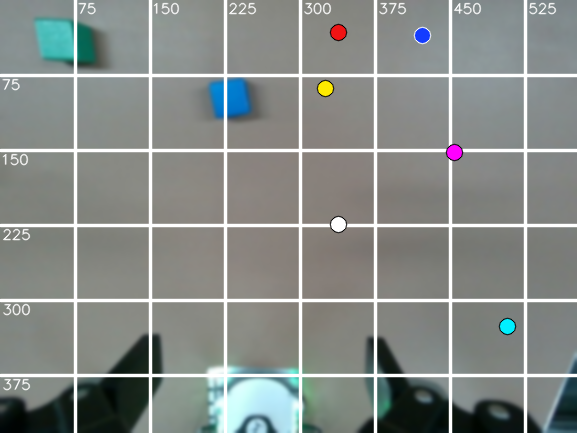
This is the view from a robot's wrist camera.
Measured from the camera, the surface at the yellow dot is 54.1cm away.
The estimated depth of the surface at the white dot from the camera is 61.2cm.
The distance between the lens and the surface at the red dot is 51.6cm.
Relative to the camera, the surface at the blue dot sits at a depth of 52.0cm.
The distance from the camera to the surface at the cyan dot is 69.1cm.
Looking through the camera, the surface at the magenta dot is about 57.7cm away.
